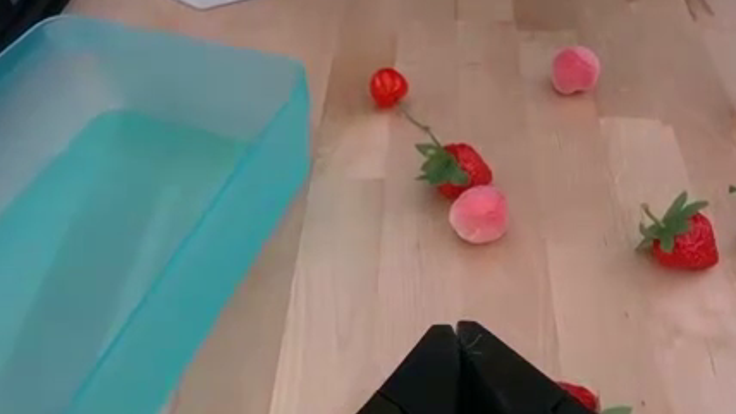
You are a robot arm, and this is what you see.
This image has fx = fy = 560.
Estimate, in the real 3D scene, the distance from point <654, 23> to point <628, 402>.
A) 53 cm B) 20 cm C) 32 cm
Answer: C
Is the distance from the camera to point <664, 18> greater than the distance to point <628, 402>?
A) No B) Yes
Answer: B
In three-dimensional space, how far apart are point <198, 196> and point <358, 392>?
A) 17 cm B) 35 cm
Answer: A
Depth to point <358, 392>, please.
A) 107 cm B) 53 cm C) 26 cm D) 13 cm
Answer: C
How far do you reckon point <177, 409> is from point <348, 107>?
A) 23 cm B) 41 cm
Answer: A
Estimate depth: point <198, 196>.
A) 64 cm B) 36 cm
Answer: B
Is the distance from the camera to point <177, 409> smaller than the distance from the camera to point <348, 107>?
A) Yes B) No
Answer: A
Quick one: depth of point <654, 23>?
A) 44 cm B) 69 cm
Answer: A
